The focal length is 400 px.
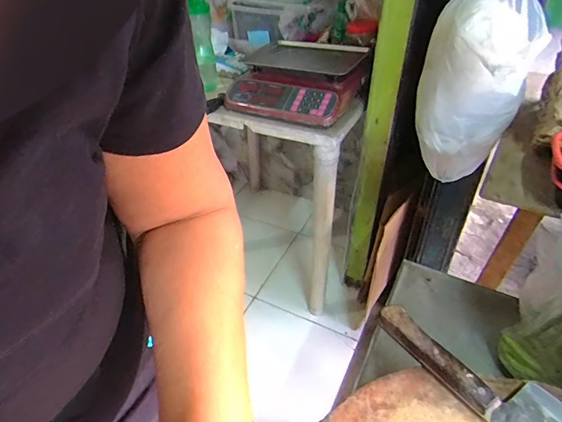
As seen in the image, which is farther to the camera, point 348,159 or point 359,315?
point 348,159

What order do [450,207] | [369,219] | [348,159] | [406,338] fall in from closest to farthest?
[406,338] → [450,207] → [369,219] → [348,159]

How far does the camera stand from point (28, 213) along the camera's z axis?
0.155m

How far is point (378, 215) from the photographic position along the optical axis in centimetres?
117.7

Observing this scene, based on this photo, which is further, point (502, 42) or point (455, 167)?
point (455, 167)

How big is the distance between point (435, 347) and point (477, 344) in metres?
0.181

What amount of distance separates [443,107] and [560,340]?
418 millimetres

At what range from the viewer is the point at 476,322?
2.017 feet

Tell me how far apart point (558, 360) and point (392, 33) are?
2.403 feet

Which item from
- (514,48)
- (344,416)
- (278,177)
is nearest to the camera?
(344,416)

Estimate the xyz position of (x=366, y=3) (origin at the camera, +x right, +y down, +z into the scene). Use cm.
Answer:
(23.5, -57.1, 112.4)

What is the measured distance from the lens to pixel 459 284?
0.671 metres

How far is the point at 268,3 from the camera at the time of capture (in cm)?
129.6

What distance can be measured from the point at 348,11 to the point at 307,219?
864mm

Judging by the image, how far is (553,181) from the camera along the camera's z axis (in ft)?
2.014

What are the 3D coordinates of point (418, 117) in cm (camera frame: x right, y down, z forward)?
(27.7, -18.9, 83.4)

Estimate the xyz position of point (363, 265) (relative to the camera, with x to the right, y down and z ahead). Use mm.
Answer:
(275, 181, 1362)

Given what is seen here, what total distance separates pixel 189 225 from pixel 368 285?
3.632 feet

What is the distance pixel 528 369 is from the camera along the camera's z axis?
0.524m

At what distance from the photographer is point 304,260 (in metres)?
1.591

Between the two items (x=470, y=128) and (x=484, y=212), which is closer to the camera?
(x=470, y=128)

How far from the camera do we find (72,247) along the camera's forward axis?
7.14 inches

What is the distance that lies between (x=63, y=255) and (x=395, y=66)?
951mm
